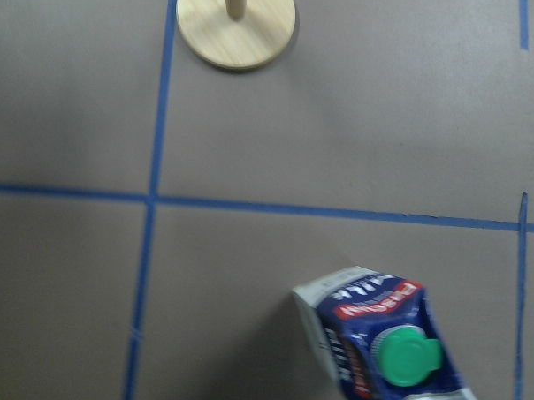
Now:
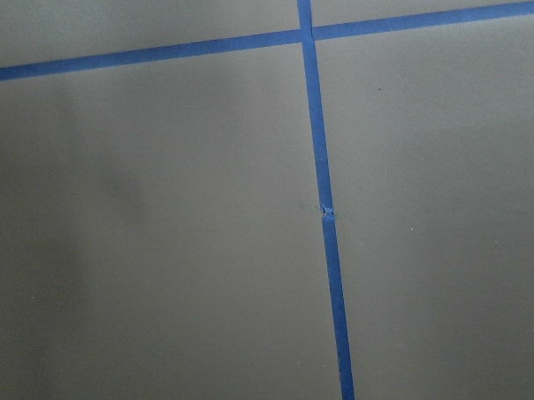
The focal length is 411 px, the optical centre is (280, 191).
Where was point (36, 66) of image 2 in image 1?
out of view
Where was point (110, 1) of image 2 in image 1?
out of view
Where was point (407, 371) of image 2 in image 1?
out of view
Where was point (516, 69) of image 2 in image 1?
[277, 233]
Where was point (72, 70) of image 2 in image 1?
out of view
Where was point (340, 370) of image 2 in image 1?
out of view
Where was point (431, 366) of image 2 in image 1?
out of view
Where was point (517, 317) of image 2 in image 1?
out of view
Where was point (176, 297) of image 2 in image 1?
out of view
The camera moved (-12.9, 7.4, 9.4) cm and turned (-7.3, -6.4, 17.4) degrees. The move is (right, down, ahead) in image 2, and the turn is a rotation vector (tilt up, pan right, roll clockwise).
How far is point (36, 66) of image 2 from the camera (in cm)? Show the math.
Match in image 1: out of view, so can't triangulate
Depth by eye ≈ 31.1 cm
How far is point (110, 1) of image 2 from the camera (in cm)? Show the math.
Match in image 1: out of view, so can't triangulate
Depth by eye ≈ 30.7 cm
